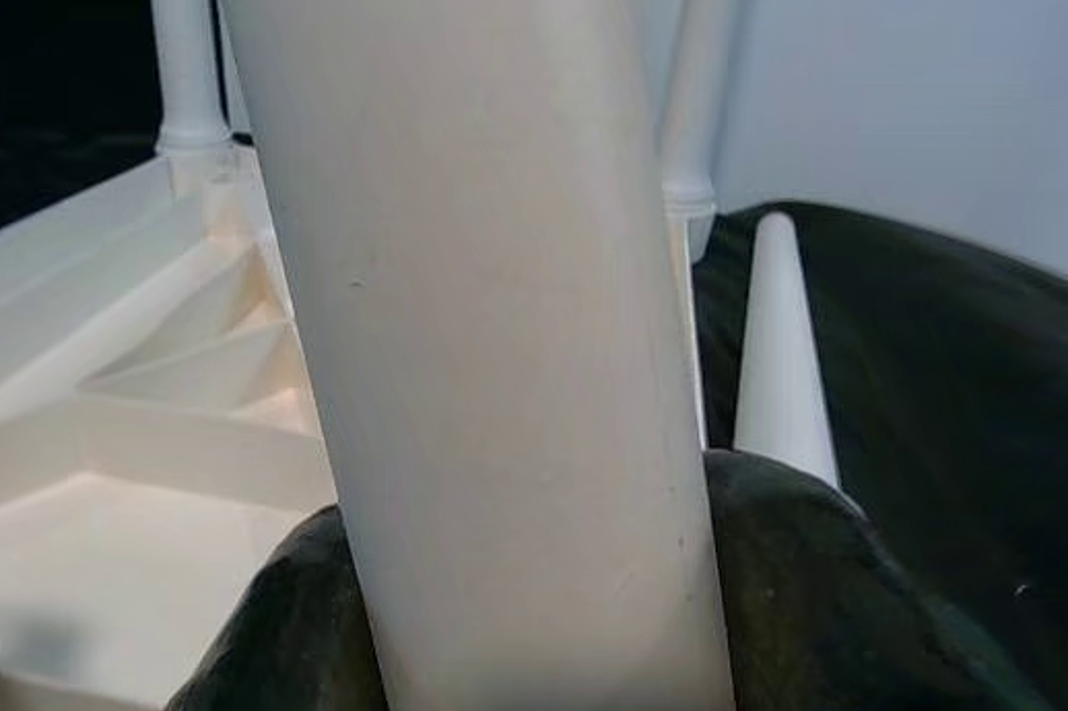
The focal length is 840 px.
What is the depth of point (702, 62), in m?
0.52
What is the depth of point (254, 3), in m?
0.07
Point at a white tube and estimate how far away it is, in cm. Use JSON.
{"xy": [448, 102], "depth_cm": 6.4}
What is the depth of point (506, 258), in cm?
6.5
